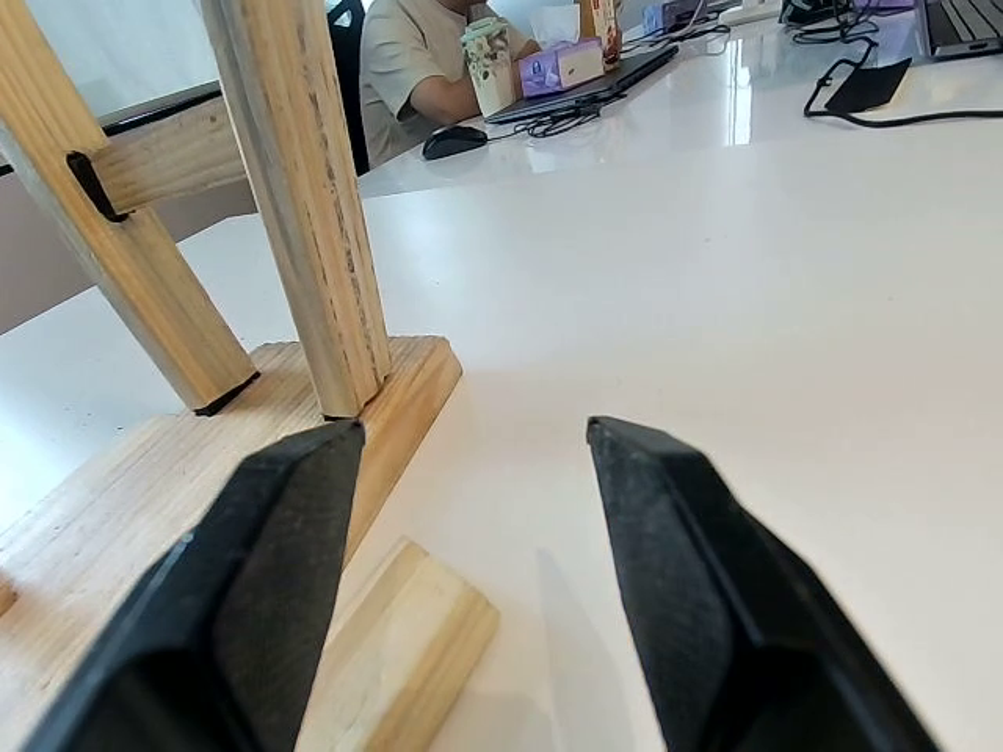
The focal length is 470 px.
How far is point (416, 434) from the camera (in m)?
0.215
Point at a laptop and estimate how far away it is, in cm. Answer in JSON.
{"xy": [638, 66], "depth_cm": 80.1}
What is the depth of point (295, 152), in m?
0.147
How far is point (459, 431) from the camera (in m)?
0.218
